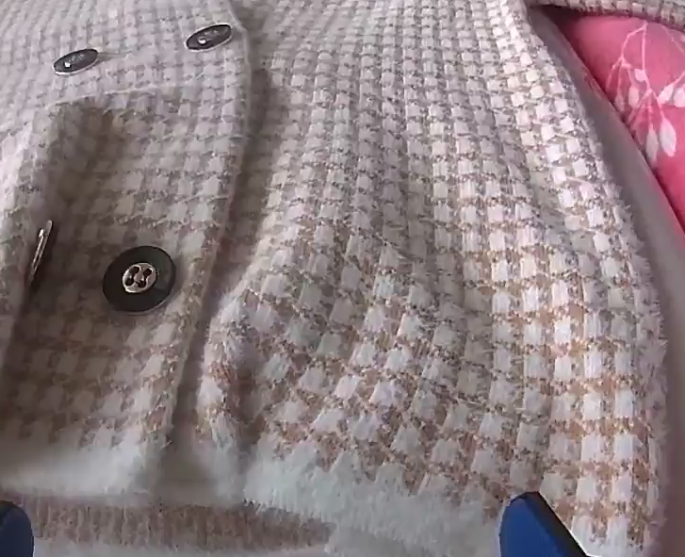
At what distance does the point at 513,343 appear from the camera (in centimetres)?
19.6

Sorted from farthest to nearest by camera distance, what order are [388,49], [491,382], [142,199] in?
1. [388,49]
2. [142,199]
3. [491,382]

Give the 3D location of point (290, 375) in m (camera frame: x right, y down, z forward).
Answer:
(-0.016, 0.030, 0.177)

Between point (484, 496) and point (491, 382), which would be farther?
point (491, 382)

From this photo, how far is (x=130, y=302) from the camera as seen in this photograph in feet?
0.62

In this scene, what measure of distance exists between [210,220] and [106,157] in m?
0.06

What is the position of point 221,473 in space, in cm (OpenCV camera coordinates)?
(-3.3, 5.5, 15.4)

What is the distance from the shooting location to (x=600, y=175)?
0.24 meters

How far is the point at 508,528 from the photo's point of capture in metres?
0.10

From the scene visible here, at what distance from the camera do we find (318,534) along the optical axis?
15.0cm

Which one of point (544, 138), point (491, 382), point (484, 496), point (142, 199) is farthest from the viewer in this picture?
point (544, 138)

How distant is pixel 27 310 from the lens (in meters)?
0.18

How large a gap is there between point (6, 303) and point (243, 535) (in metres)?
0.10

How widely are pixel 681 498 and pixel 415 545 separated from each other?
0.10 metres

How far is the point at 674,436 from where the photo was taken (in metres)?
0.17

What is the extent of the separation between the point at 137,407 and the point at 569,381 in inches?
5.47

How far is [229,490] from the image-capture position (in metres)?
0.15

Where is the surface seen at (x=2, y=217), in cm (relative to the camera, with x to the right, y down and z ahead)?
(-12.0, -2.5, 18.2)

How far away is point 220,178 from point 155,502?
5.09 inches

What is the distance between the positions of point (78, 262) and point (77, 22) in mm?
230

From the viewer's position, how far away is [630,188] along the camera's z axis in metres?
0.26

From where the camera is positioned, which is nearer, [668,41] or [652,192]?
[652,192]
